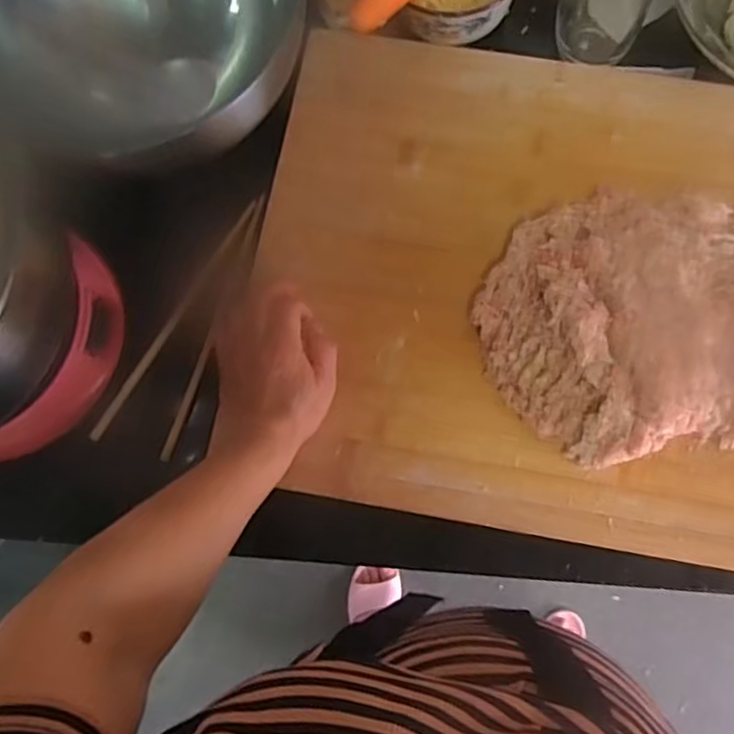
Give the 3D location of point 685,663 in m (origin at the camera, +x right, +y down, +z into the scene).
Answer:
(0.574, 0.533, 1.106)

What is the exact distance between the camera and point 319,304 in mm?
514

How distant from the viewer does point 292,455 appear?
480 mm

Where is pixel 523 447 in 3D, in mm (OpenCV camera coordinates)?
(120, 62, 484)

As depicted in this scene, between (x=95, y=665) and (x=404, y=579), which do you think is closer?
(x=95, y=665)

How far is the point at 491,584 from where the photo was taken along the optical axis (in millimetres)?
1166

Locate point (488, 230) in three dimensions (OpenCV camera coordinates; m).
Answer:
(0.101, -0.112, 0.524)

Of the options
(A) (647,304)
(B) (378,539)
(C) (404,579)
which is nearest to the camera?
(A) (647,304)

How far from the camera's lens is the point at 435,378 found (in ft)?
1.667

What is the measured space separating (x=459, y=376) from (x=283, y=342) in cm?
13.8

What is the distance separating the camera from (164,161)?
1.577ft

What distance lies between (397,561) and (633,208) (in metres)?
0.332

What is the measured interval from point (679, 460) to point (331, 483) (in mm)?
265

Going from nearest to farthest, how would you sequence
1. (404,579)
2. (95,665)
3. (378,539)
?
1. (95,665)
2. (378,539)
3. (404,579)

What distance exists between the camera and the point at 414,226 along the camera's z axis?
1.743 ft

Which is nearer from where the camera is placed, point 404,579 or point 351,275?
point 351,275

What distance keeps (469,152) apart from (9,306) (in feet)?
1.174

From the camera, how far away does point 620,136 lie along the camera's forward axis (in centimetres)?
52.3

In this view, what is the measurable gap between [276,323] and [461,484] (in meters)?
0.184

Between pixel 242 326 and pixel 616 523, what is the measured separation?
316mm

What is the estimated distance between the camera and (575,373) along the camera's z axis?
471 mm

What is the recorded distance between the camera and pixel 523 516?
0.479 metres

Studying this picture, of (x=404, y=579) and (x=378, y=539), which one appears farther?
(x=404, y=579)
